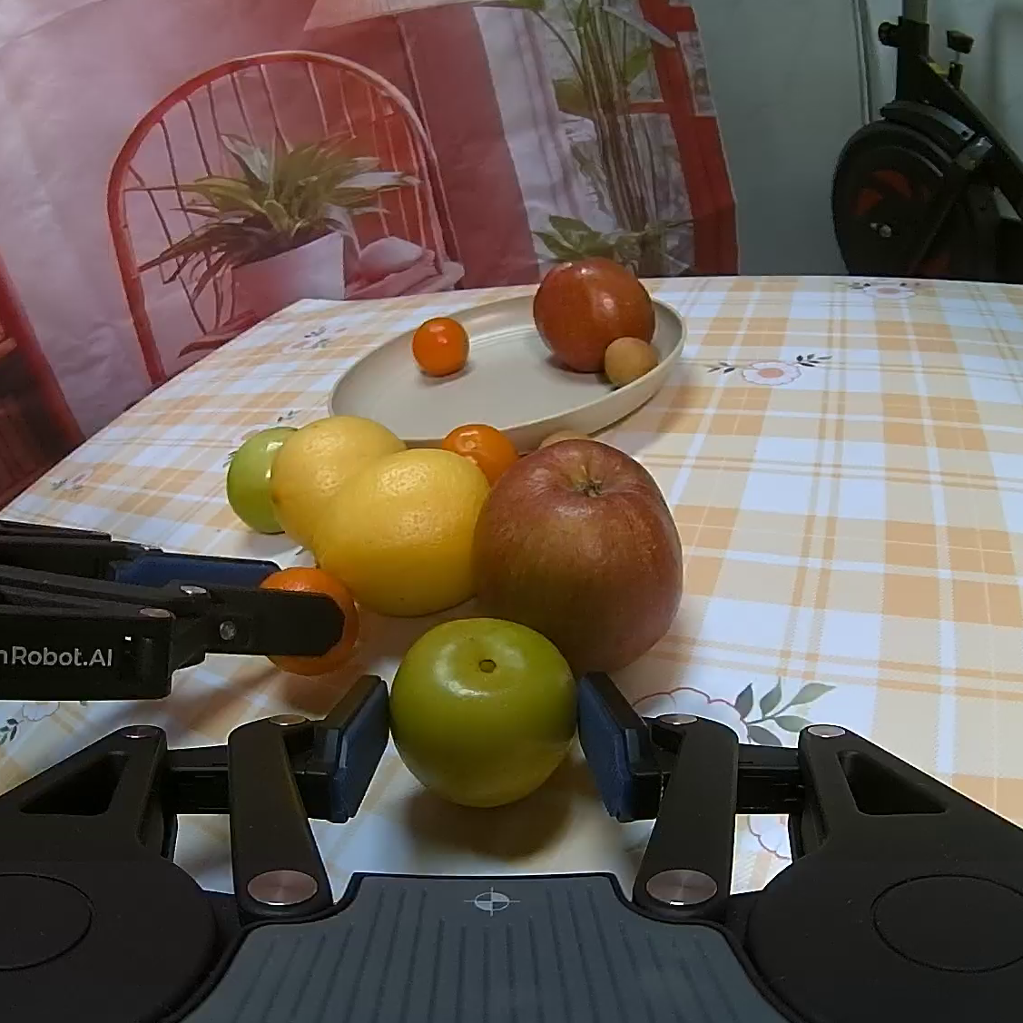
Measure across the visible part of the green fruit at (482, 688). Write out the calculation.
True size ≈ 4.1 cm
Edges: (482, 618), (482, 808)
Size in the image = 808 - 618 = 190 px
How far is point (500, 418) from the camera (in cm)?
34.4
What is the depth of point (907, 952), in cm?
4.2
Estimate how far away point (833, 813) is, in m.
0.064
